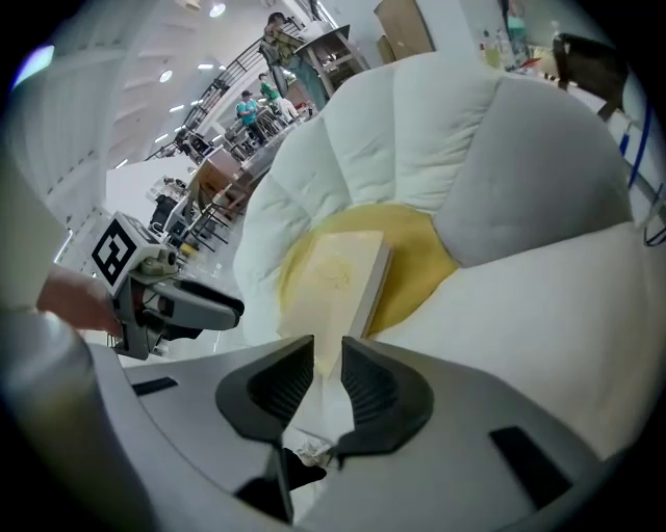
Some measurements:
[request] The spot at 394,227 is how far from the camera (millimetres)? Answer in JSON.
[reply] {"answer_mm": 308}
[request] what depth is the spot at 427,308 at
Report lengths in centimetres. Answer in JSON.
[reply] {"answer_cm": 19.6}
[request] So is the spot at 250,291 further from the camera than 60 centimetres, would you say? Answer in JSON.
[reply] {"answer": false}
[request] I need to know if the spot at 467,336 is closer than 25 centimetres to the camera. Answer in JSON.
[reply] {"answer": true}
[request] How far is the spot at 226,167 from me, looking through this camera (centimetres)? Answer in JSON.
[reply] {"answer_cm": 150.7}
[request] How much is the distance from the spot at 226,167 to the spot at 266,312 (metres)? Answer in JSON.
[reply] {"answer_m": 1.981}
